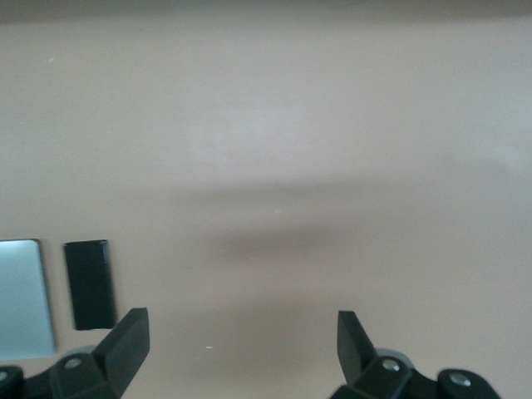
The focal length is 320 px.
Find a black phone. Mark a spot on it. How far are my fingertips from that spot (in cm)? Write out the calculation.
Where the fingertips would meet: pixel (246, 317), depth ~ 16.4 cm
Black phone: pixel (86, 257), depth ~ 54.6 cm
Forward = object depth - fingertip depth = 54.6 - 16.4 = 38.2 cm
Right of the fingertips ~ -30.0 cm
Down from the fingertips ~ 3.7 cm
Distance = sqrt(forward**2 + right**2 + down**2) = sqrt(38.2**2 + (-30.0)**2 + 3.7**2) = 48.7 cm
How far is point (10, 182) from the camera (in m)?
0.53
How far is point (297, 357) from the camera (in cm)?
58.7
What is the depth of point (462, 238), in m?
0.57
